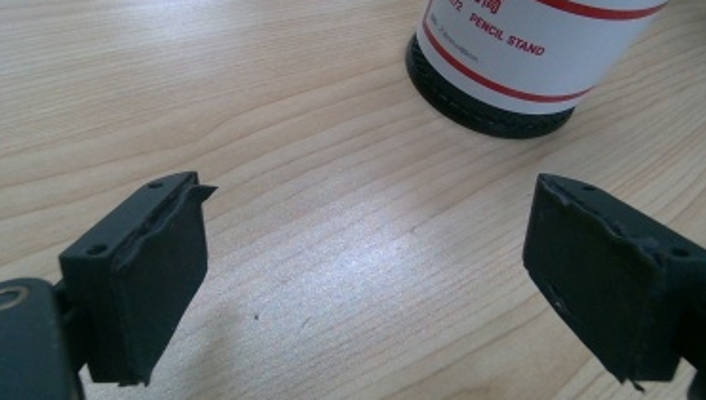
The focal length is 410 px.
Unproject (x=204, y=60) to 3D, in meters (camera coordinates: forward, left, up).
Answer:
(0.178, 0.065, 0.061)

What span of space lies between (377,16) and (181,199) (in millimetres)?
167

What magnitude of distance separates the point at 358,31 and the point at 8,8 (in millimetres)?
157

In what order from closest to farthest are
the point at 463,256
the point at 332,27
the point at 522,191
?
1. the point at 463,256
2. the point at 522,191
3. the point at 332,27

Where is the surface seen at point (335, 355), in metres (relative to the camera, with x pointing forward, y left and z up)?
(0.121, 0.005, -0.046)

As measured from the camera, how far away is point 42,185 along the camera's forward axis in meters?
0.134

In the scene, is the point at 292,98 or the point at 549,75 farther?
the point at 292,98

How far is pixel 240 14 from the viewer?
198 mm

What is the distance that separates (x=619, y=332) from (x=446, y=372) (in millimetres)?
61

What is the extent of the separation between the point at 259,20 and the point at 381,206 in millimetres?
115

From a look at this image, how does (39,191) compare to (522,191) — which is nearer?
(39,191)

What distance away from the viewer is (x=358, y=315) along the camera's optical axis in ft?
0.423

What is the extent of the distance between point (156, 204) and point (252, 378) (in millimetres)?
61

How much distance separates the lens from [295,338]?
122 mm

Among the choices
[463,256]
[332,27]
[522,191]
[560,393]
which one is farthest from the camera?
[332,27]

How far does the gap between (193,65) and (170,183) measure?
10.7 cm

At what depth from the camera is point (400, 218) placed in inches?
5.93

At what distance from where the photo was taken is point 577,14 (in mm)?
133

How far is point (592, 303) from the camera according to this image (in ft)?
0.259

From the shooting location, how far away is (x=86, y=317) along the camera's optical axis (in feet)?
0.210

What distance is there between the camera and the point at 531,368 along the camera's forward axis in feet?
0.422

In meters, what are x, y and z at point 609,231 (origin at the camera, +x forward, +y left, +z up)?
(0.075, -0.046, -0.006)
